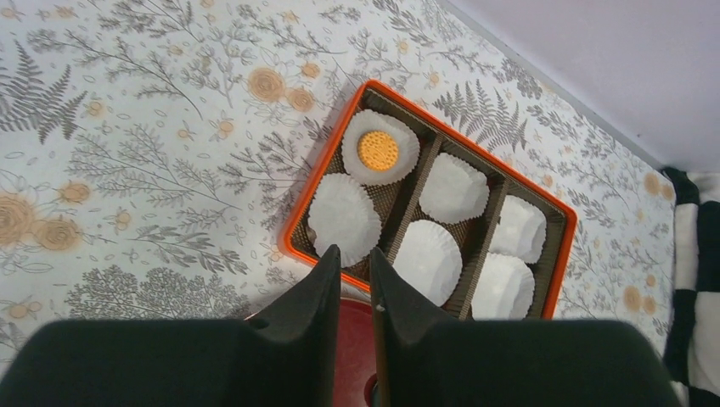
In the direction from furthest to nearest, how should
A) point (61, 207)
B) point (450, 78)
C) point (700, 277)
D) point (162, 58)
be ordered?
point (700, 277) → point (450, 78) → point (162, 58) → point (61, 207)

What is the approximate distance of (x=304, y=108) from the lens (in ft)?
1.35

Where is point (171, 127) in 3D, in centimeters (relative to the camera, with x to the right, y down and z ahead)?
(-18.9, -8.0, 36.1)

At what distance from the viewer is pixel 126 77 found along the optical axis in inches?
13.90

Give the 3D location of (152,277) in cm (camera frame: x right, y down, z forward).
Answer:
(-19.5, 6.6, 33.8)

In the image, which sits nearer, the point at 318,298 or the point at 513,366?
the point at 513,366

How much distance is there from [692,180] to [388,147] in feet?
1.95

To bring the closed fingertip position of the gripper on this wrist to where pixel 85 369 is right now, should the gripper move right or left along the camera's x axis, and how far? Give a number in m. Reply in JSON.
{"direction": "left", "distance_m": 0.021}

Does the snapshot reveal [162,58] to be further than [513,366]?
Yes

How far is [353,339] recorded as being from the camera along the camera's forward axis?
392 millimetres

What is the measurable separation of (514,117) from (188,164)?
43.3 cm

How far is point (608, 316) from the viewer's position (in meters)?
0.54

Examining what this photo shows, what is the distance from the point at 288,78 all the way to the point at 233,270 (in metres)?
0.22

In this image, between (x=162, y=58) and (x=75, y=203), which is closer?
(x=75, y=203)

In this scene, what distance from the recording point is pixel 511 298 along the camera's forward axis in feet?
1.51

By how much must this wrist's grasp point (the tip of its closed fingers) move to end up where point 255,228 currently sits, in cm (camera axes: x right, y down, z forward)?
(-10.8, 0.3, 22.7)

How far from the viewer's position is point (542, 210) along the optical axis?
1.586 ft

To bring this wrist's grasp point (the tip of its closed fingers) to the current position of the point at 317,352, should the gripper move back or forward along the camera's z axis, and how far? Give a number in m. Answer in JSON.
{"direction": "back", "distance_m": 0.082}

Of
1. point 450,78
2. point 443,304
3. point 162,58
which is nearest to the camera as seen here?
point 162,58

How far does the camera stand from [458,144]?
425 millimetres

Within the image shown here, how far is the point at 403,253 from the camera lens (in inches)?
16.48

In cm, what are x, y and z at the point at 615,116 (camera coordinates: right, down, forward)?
(41.9, -15.0, 59.7)

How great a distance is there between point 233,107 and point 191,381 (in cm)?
39.4

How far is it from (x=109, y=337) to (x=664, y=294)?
30.19 inches

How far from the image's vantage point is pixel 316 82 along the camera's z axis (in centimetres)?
42.2

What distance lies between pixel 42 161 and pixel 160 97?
0.379 ft

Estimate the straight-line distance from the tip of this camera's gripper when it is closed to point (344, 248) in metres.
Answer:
0.24
